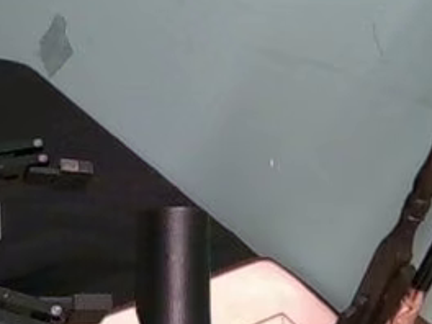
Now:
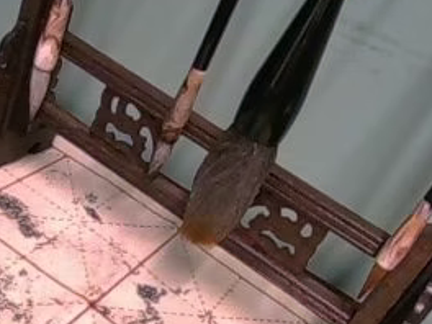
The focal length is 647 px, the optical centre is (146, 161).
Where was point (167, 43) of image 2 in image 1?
out of view
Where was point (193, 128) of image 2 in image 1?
out of view
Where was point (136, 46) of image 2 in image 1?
out of view
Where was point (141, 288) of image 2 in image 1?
out of view
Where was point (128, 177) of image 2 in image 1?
out of view
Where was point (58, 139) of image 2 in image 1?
out of view
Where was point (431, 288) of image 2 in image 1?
out of view
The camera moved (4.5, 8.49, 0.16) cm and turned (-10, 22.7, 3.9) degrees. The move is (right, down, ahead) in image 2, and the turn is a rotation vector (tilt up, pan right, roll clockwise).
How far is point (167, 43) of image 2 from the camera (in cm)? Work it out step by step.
In image 1: out of view, so can't triangulate
Depth by eye ≈ 44.9 cm
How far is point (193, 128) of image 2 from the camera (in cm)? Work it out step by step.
In image 1: out of view, so can't triangulate
Depth by eye ≈ 33.1 cm
